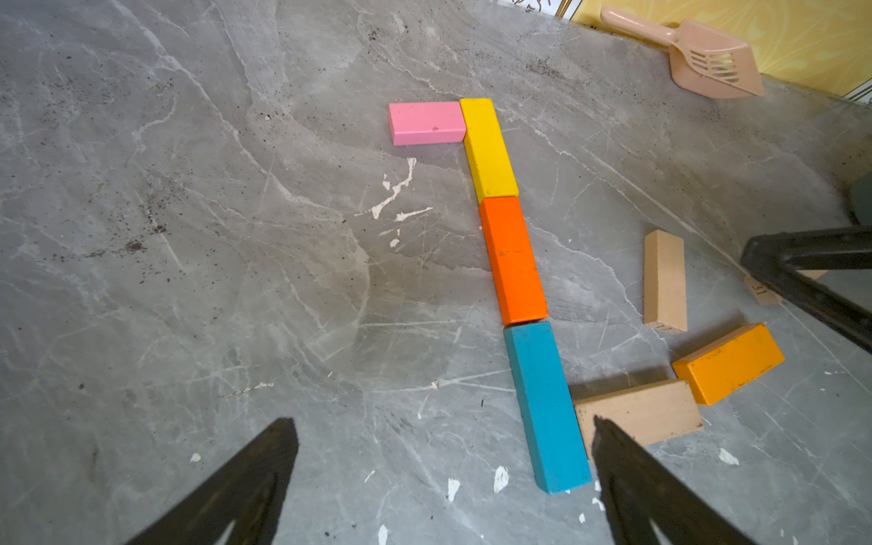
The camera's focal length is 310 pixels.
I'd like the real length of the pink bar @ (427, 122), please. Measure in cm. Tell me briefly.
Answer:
I'd guess 6.1 centimetres.
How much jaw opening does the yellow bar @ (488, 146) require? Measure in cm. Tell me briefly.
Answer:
I'd estimate 3.3 centimetres.
